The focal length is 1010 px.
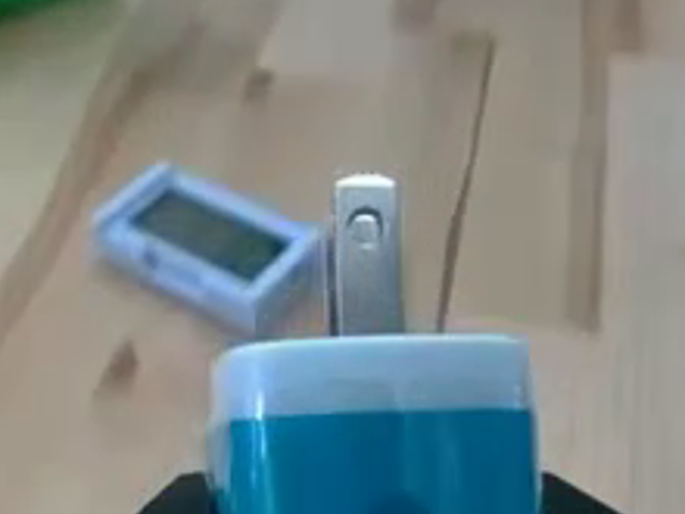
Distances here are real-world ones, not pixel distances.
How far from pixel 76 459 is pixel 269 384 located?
18.0 cm

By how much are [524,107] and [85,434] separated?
203mm

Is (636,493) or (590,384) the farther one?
(590,384)

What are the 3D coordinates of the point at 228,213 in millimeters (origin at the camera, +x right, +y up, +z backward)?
(-34, 12, -300)

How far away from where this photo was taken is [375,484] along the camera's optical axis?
0.265ft

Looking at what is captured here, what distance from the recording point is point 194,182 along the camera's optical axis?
0.310 meters

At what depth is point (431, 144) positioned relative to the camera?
0.353 metres

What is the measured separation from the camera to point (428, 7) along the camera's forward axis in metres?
0.424

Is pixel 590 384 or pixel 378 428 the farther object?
pixel 590 384

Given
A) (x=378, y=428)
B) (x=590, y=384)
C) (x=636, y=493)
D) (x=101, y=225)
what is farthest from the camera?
(x=101, y=225)

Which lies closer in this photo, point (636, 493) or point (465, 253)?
point (636, 493)

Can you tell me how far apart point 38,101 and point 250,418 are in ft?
1.013

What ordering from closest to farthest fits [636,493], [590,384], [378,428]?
1. [378,428]
2. [636,493]
3. [590,384]

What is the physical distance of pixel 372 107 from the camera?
37.0cm

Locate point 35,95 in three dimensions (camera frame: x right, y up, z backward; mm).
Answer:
(-113, 59, -368)

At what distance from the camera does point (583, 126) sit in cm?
36.6

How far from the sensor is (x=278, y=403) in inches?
3.23

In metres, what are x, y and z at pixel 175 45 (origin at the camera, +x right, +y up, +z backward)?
(-0.066, 0.082, -0.397)

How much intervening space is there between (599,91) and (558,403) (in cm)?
15.5

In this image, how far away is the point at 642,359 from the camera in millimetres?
281

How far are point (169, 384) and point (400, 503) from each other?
194 millimetres

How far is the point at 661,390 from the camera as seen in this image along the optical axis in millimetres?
272

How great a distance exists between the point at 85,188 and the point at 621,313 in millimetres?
172
